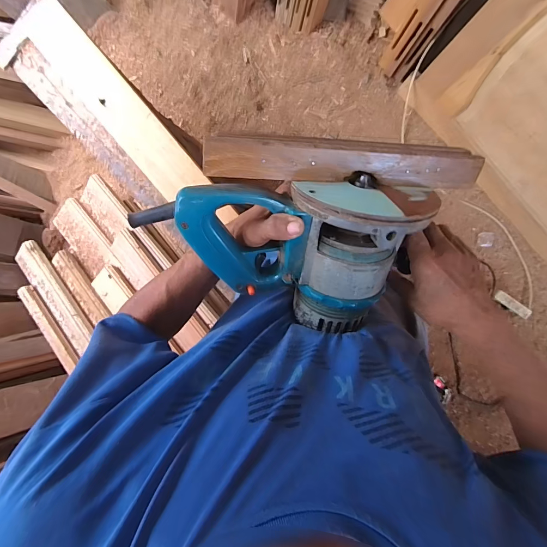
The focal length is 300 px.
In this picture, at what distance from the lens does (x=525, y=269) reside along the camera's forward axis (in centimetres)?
115.3

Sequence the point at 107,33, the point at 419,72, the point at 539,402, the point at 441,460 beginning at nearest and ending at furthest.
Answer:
the point at 441,460, the point at 539,402, the point at 419,72, the point at 107,33

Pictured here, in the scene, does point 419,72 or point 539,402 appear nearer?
point 539,402

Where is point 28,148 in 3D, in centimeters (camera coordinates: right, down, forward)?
(-84.7, -43.1, 104.8)

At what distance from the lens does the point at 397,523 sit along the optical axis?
0.591ft

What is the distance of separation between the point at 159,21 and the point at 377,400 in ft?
4.884

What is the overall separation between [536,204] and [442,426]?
1.142m

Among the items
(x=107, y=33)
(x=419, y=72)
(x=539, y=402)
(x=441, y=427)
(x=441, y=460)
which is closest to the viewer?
(x=441, y=460)

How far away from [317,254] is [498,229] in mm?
1172

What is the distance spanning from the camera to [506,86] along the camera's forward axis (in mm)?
875

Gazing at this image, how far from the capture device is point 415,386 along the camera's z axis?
0.327 m

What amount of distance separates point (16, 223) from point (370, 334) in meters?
1.051

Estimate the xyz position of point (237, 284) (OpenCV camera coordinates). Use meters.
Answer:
(-0.043, 0.013, 0.361)

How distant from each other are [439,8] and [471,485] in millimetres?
1211

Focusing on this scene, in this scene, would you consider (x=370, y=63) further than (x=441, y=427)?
Yes

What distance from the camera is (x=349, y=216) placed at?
0.888ft

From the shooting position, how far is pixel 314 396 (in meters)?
0.268

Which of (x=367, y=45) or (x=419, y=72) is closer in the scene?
(x=419, y=72)

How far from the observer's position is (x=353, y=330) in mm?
390

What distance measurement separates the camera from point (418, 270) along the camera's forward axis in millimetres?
358

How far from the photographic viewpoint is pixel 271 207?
1.016 ft

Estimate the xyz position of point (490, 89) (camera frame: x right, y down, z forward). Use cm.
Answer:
(64.8, -55.1, 90.9)

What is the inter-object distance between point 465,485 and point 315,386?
126mm
